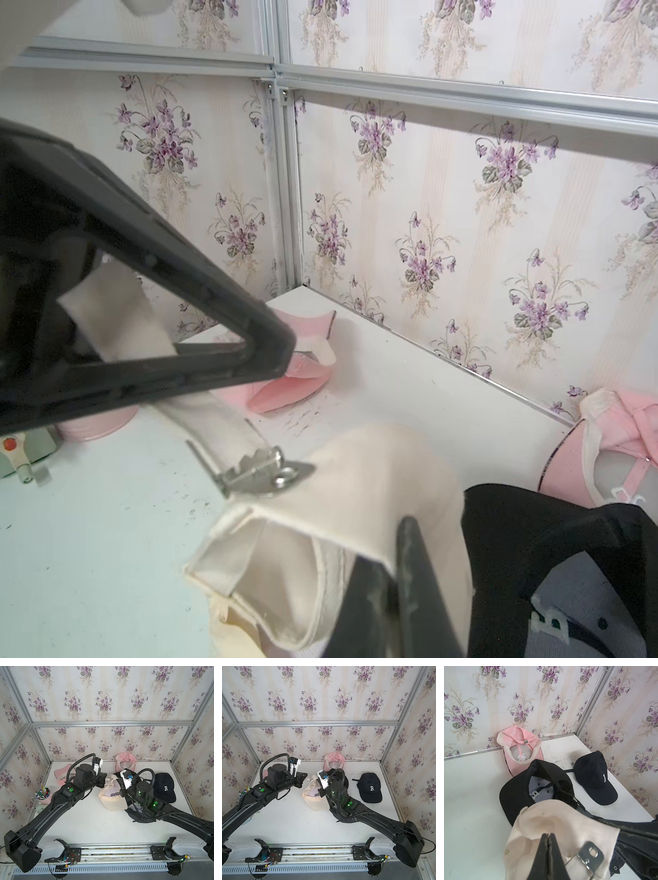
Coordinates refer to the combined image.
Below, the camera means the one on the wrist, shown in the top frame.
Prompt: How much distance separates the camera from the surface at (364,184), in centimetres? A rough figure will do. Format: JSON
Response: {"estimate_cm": 67}

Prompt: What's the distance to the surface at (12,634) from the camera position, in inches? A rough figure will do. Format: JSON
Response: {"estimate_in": 14}

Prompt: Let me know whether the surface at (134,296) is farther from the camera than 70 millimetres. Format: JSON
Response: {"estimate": true}

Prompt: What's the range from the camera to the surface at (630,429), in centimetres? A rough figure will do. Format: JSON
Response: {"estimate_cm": 44}

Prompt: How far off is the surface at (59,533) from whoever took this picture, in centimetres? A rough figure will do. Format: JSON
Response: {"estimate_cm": 43}

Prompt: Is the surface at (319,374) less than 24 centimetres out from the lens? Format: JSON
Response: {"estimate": false}

